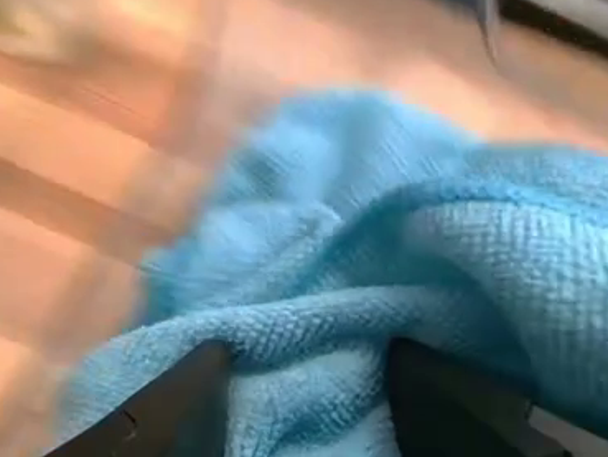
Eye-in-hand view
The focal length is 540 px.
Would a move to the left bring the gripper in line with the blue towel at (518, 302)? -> No.
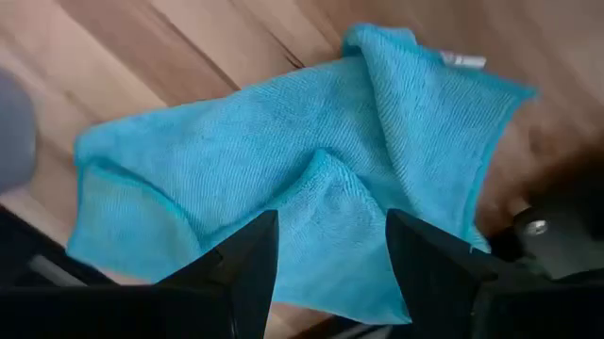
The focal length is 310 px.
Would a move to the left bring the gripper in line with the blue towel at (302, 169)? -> Yes.
